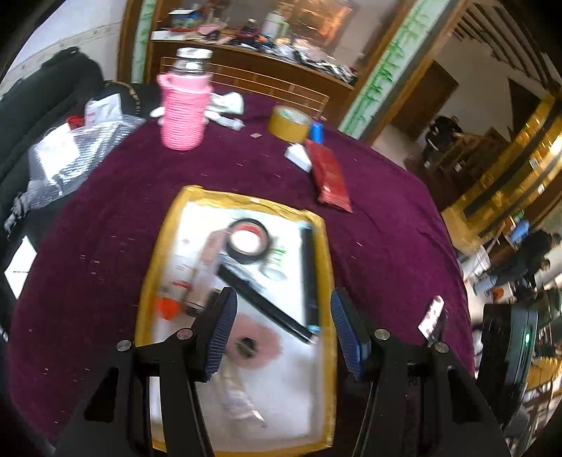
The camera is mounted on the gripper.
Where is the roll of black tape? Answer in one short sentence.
The roll of black tape is in the white tray with the yellow rim.
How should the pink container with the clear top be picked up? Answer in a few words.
Grip its sides and keep it upright.
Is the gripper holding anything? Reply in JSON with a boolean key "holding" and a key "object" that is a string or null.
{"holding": false, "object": null}
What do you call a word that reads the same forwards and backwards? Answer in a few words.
A palindrome
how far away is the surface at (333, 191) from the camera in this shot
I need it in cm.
37.8
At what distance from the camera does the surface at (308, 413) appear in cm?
18.2
